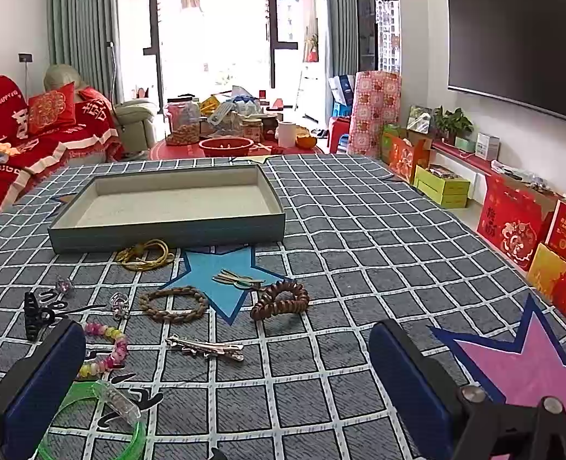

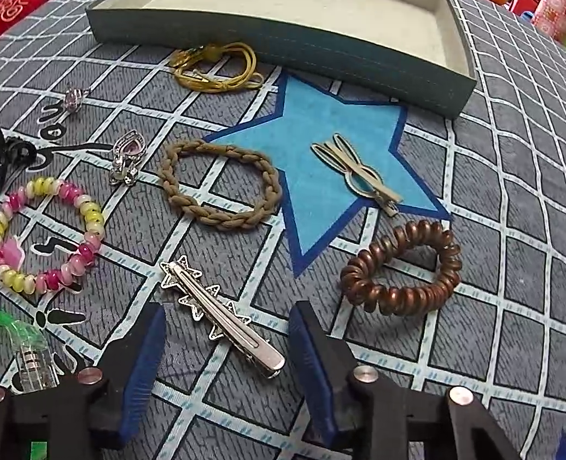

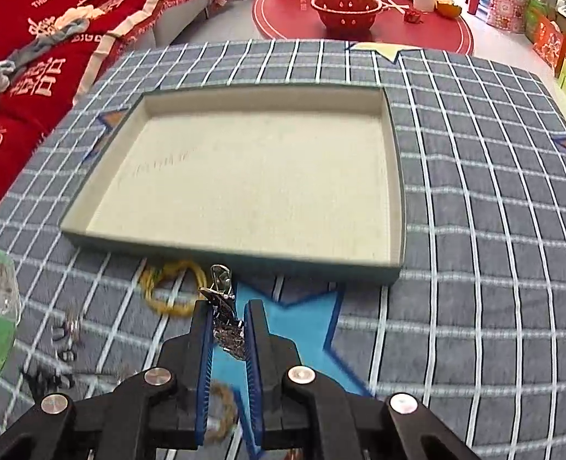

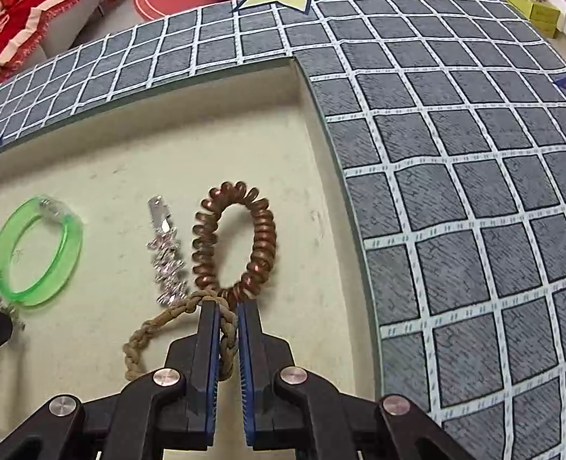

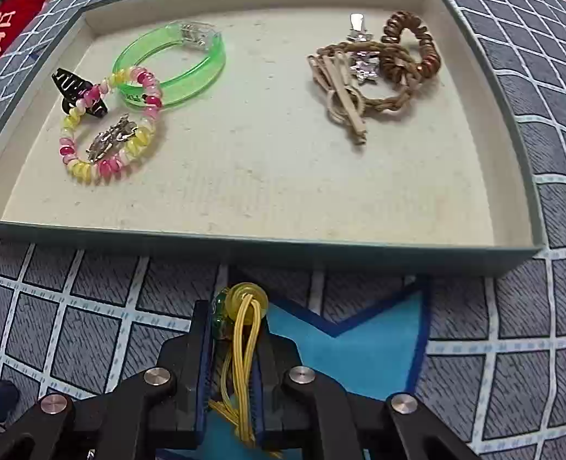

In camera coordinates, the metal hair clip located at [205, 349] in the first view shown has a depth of 0.24 metres.
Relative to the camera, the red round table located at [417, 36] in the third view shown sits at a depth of 0.71 metres.
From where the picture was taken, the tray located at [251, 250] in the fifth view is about 0.12 metres away.
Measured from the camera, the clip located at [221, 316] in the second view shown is 0.12 metres away.
